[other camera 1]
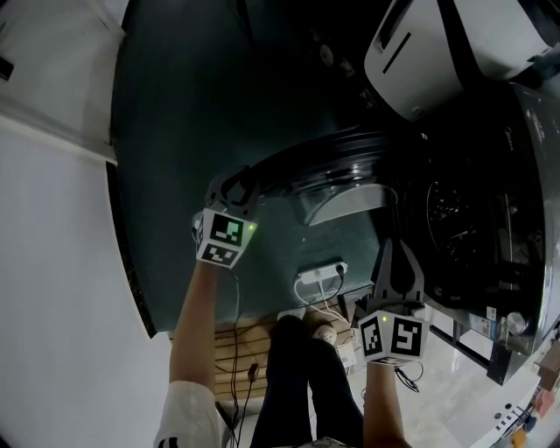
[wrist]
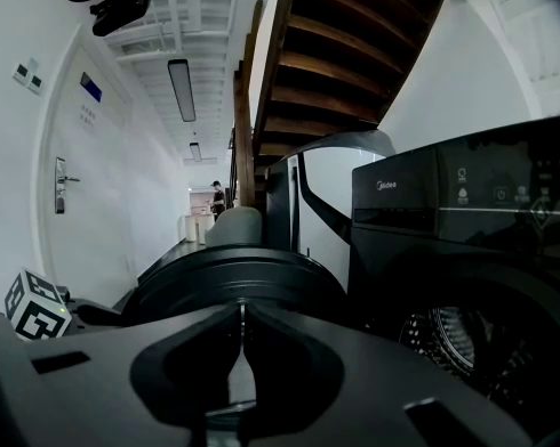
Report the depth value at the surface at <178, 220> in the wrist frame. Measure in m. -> Approx. 3.58 m
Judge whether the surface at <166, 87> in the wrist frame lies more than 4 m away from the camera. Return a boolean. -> False
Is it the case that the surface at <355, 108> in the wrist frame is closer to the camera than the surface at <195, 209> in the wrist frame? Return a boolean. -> True
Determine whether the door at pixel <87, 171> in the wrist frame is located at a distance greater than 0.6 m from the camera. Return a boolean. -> True
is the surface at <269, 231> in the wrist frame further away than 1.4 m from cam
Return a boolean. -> False
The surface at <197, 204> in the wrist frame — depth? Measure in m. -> Approx. 4.81 m
